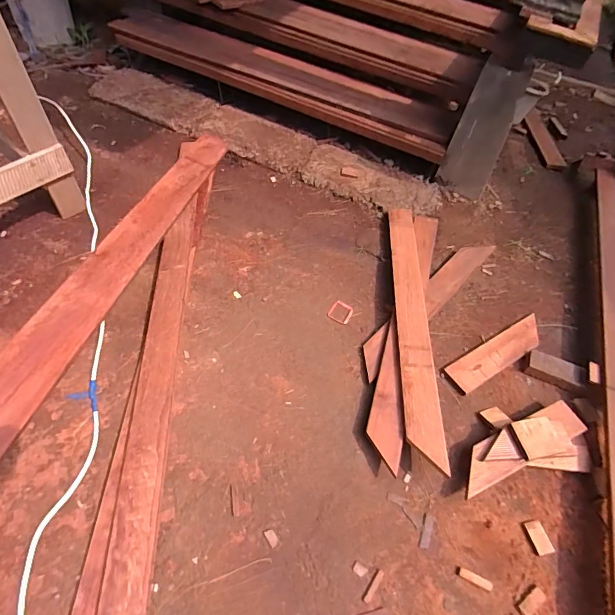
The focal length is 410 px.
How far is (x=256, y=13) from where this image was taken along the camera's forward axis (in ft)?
5.781

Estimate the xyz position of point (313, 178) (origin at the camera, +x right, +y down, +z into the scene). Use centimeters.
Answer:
(2.4, -50.2, 159.0)

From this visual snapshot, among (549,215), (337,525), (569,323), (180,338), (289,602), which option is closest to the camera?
(289,602)

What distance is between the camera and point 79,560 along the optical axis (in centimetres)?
80.3

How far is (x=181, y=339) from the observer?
3.772ft

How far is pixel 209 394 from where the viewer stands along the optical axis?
3.459ft

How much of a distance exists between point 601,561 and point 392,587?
46.4 centimetres

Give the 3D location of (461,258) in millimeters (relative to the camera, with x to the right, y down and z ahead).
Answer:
(511, -161, 1353)

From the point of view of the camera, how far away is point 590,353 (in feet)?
3.825

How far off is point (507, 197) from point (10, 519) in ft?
6.016

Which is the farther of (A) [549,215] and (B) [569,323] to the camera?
(A) [549,215]

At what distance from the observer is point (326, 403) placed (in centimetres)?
105.1

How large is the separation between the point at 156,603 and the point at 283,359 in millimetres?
590

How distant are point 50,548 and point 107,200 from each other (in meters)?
1.118

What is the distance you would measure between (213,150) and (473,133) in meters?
0.905

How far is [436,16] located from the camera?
1.618 m

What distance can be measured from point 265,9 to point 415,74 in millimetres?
729

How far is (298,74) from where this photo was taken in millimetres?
1699

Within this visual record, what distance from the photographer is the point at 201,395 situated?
1.049 metres

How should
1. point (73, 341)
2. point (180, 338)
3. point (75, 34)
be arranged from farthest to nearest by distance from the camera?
point (75, 34), point (180, 338), point (73, 341)

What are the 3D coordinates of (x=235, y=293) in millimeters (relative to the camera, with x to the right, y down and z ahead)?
(-226, -45, 1272)

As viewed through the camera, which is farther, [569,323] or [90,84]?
[90,84]

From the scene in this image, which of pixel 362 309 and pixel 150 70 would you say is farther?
pixel 150 70
